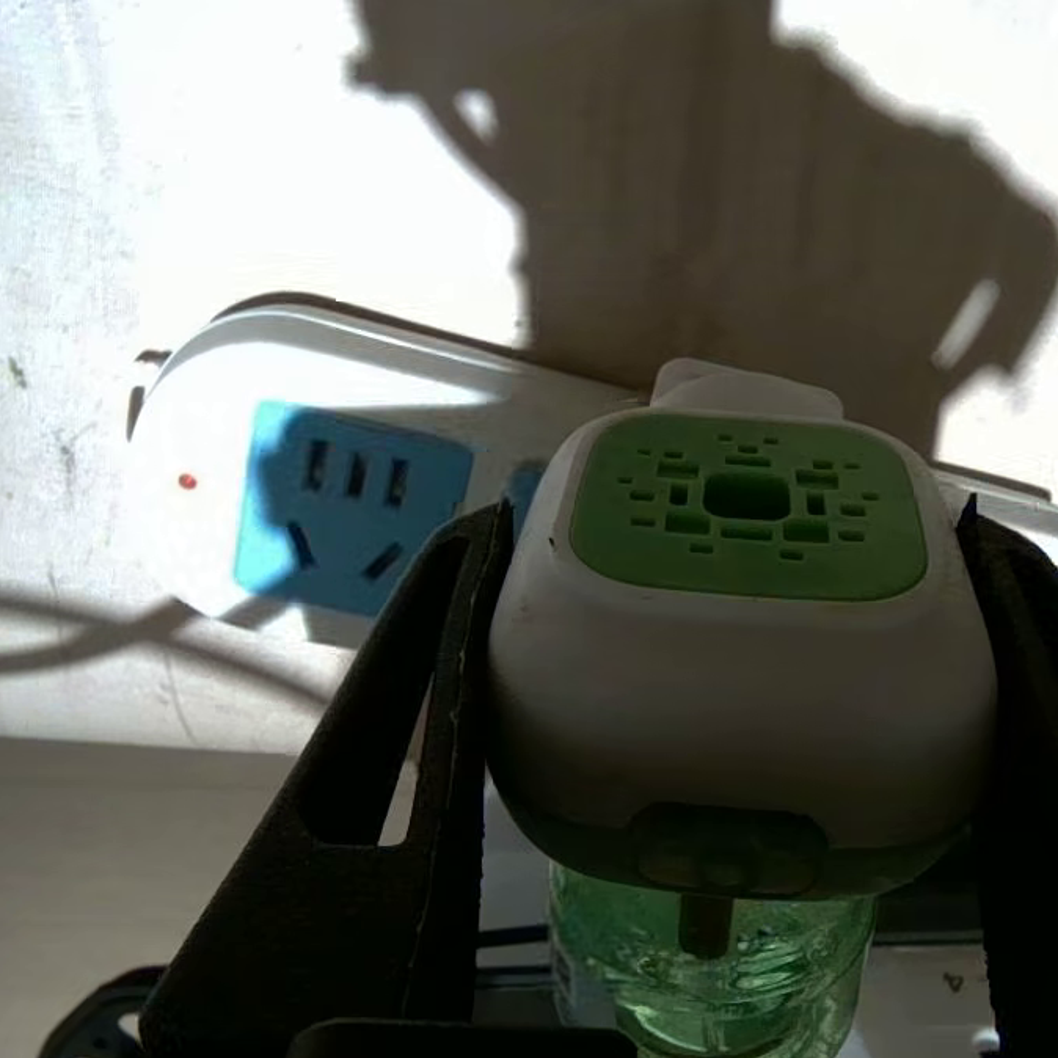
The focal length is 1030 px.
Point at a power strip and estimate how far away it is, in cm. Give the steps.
Position in the image: (333, 429)
Edges: (331, 642), (409, 329)
Span in the image = sqrt((409 - 331)^2 + (642 - 329)^2) = 323 px
True span: about 5.9 cm
Distance = focal length * true span / span in the image = 1030 * 5.9 / 323 = 18.8 cm
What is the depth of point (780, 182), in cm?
18.5
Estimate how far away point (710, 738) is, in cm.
9.9
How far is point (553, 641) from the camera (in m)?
0.102
